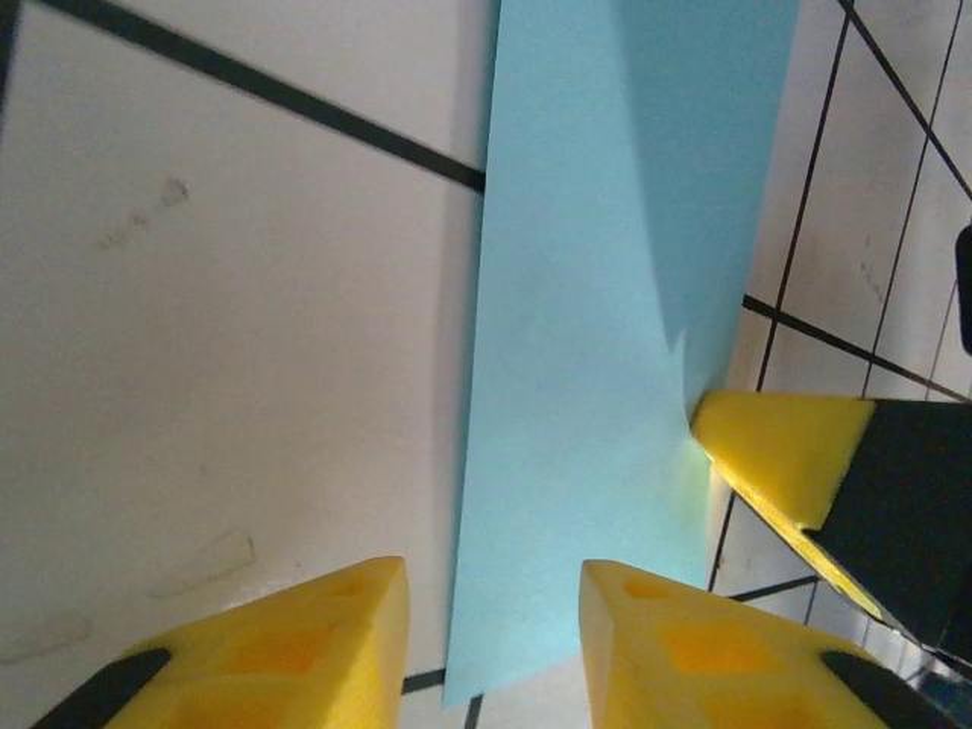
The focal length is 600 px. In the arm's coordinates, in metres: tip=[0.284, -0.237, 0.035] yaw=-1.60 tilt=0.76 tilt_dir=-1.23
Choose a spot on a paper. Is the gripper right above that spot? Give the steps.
Paper: at (608, 304)
Where the gripper would land: (399, 527)
Gap right in the image ≈ 0.057 m
Gap up in the image ≈ 0.039 m
Image right, in the arm's axes = (cos(yaw), sin(yaw)) = (cos(-1.60), sin(-1.60)) = (-0.029, -1.000)
Image up, in the arm's axes = (-sin(yaw), cos(yaw)) = (1.000, -0.029)
Move = gap right · image right + gap up · image up = 0.057 · (-0.029, -1.000) + 0.039 · (1.000, -0.029) = (0.037, -0.058) m
Goal = tip + move = (0.284, -0.237) + (0.037, -0.058) = (0.321, -0.295) m
Length of the move = √(0.037² + (-0.058)²) = 0.069 m
Lined up (within 0.02 m)? 0.069 ≥ 0.02, so no
